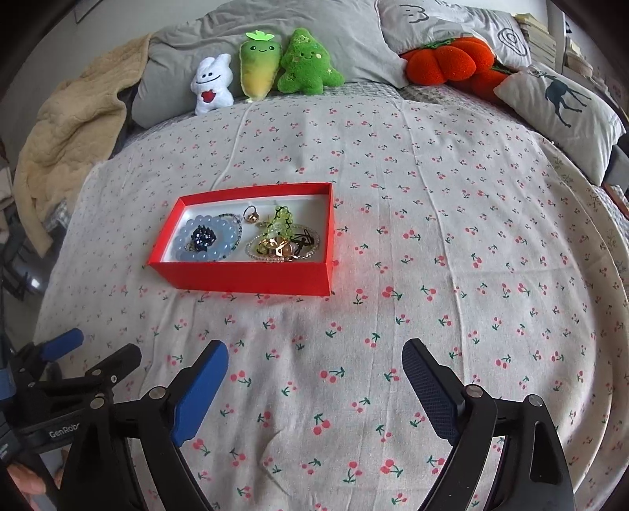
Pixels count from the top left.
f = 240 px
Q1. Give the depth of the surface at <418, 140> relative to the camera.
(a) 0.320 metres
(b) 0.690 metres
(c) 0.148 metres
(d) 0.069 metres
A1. (a) 0.320 metres

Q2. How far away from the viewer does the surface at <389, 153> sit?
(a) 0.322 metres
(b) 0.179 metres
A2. (a) 0.322 metres

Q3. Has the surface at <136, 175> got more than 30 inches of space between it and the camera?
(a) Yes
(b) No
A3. (b) No

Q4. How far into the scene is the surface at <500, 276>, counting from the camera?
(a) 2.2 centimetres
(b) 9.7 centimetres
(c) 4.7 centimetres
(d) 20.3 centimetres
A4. (d) 20.3 centimetres

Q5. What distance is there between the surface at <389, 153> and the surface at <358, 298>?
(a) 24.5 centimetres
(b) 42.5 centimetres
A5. (a) 24.5 centimetres

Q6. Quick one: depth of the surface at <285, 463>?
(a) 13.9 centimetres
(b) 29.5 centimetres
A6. (a) 13.9 centimetres

